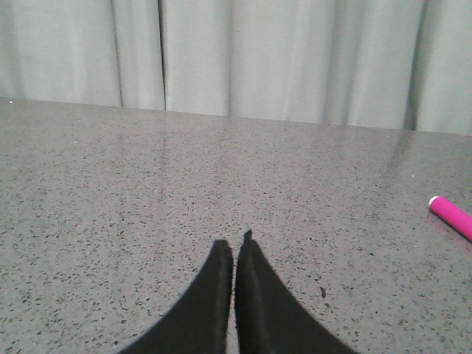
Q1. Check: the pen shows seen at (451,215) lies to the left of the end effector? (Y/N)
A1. N.

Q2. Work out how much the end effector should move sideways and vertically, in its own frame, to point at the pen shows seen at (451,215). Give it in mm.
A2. 191 to the right / 84 down

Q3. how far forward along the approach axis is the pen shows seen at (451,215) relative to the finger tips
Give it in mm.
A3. 184

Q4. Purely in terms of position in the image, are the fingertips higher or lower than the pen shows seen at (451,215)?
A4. Lower.

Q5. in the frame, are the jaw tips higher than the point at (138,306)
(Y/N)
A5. Y.

